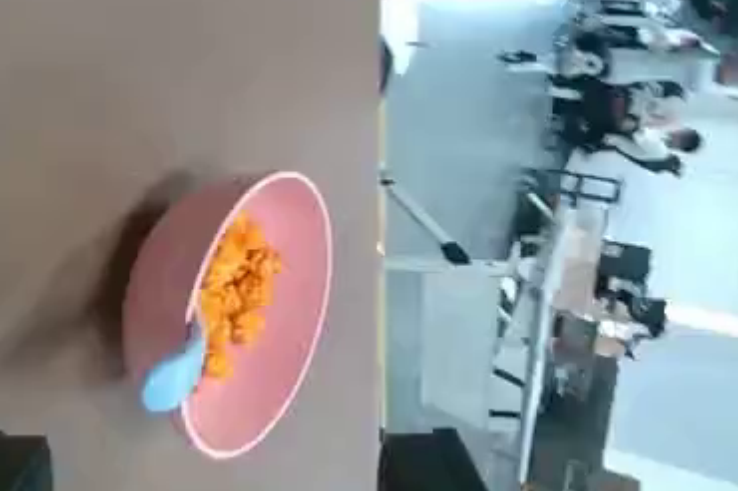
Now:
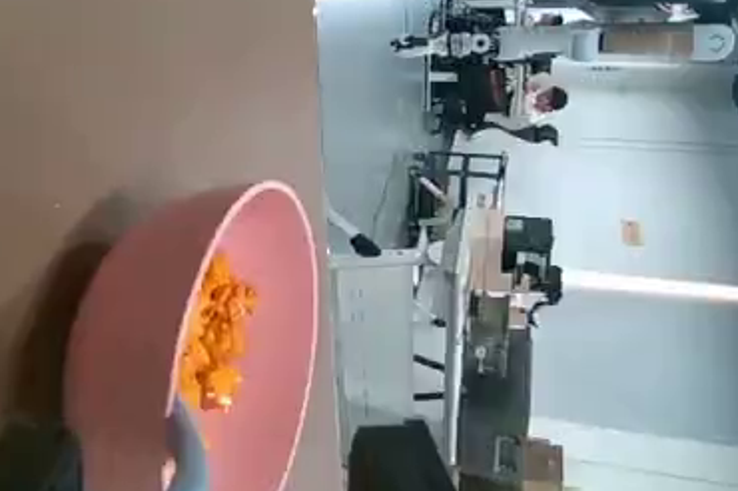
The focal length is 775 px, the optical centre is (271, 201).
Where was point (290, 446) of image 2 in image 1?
[293, 383]
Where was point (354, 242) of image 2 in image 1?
[445, 249]
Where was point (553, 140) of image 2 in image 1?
[674, 171]
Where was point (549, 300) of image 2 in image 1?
[650, 333]
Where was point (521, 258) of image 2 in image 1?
[614, 284]
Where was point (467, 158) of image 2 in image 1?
[581, 179]
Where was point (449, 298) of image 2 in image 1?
[534, 315]
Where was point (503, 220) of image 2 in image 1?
[600, 244]
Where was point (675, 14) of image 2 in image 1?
out of view
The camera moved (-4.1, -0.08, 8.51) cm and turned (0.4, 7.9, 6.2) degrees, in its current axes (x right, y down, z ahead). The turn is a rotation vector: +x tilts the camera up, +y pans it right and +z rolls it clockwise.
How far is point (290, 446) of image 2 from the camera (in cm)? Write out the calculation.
Match in image 1: (293, 383)
Lens distortion: small
With the camera's turn undone = (293, 383) rotated by (-0.4, -7.9, -6.2) degrees = (206, 392)
Disparity in x = 206 − 290 = -84 px
Pixels from centre = 206 − 271 = -65 px
Depth = (focal length × move right − pixels from centre × move ahead) / disparity = (775 × (-4.1) − (-65) × 8.51) / (-84) = (-3177.5 − (-553.15)) / (-84) = -2624.35 / (-84) = 31.2 cm
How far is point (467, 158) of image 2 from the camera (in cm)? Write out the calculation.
Match in image 1: (581, 179)
Lens distortion: small
With the camera's turn undone = (581, 179) rotated by (-0.4, -7.9, -6.2) degrees = (459, 159)
Disparity in x = 459 − 467 = -8 px, too small to triangulate
Depth by eye ≈ 620.2 cm
